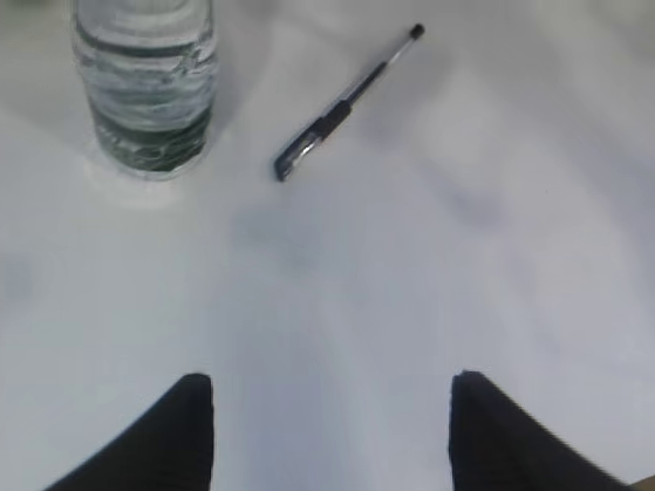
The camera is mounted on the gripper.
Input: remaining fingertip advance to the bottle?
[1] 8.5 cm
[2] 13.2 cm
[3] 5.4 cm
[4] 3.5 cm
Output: 2
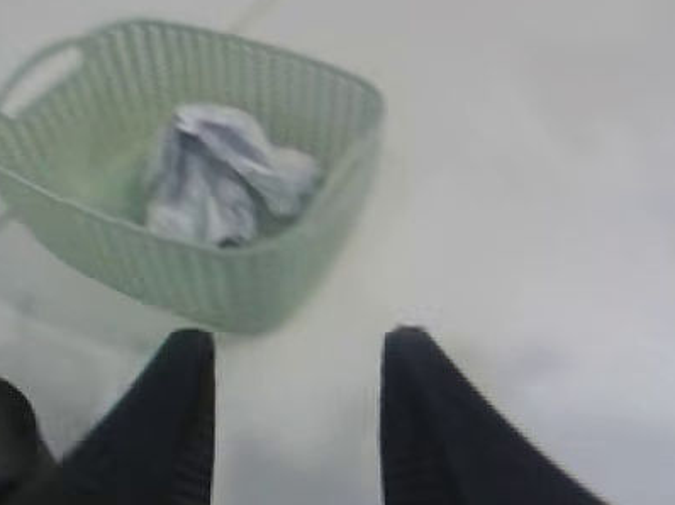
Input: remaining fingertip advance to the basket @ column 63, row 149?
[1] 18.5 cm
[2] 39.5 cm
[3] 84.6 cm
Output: 2
